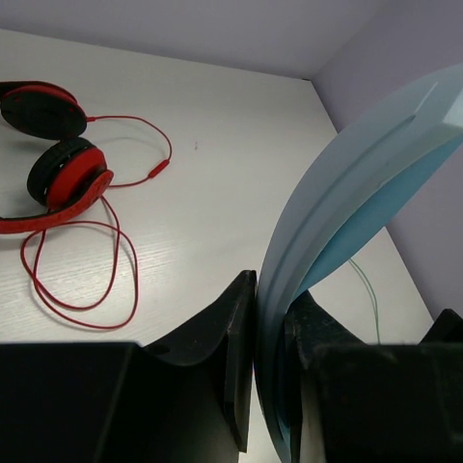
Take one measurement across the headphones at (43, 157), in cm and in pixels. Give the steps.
True size: about 16.7 cm
Edge pixels: (43, 82), (43, 229)
Apparent size = 229 - 82 = 147 px
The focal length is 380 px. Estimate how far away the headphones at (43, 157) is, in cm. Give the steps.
Distance from the camera = focal length * true size / apparent size = 380 * 16.7 / 147 = 43.2 cm
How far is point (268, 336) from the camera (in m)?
0.102
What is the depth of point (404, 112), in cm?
8.7
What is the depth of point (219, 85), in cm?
74.1
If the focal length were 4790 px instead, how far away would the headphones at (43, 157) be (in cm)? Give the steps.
Distance from the camera = focal length * true size / apparent size = 4790 * 16.7 / 147 = 544.2 cm
